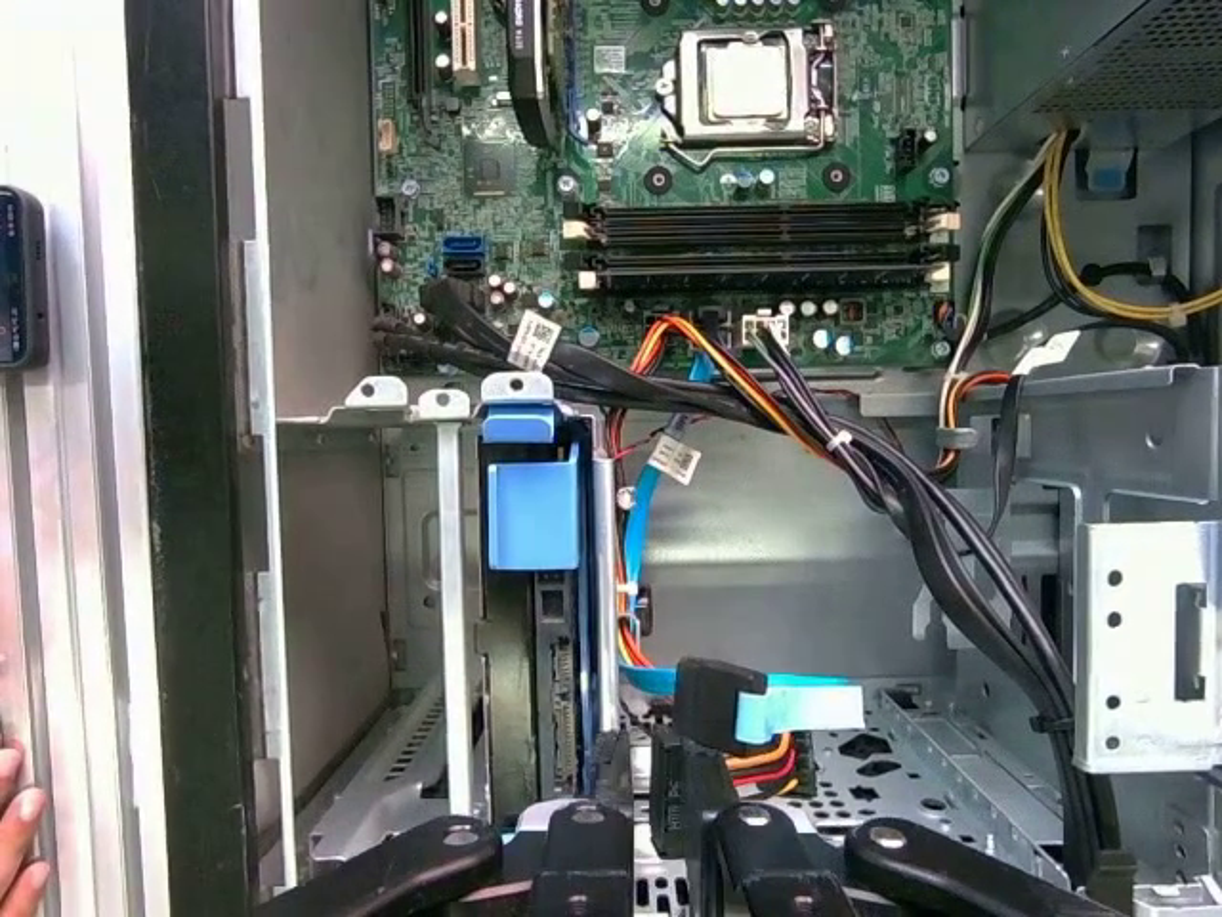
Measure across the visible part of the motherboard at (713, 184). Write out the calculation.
Real size ≈ 24.2 cm
Opposite edges: (377, 184), (953, 184)
Size in the image = 953 - 377 = 576 px
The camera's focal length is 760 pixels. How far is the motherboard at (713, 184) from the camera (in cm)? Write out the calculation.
Depth = focal length * real size / size in the image = 760 * 24.2 / 576 = 31.9 cm
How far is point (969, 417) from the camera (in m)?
0.30
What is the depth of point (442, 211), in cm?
31.5
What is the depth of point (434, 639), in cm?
33.8
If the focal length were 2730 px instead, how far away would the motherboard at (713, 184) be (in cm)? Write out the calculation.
Depth = focal length * real size / size in the image = 2730 * 24.2 / 576 = 114.7 cm
